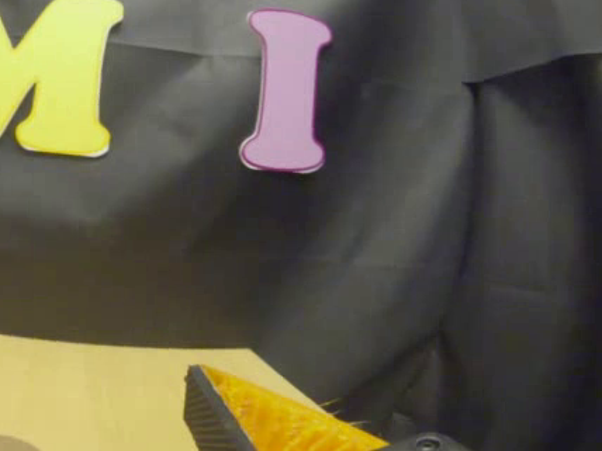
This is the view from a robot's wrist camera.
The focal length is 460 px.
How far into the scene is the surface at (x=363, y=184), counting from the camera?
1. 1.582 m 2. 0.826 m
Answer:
2
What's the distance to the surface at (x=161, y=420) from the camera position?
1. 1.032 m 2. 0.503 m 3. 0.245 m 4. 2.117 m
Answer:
2
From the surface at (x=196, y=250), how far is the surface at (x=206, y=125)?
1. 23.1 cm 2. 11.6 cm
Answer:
1
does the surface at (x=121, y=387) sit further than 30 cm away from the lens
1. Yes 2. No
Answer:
1
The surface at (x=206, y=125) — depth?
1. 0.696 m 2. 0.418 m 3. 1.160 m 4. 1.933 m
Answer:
1
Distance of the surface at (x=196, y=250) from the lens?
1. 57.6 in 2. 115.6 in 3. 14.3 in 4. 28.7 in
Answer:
4
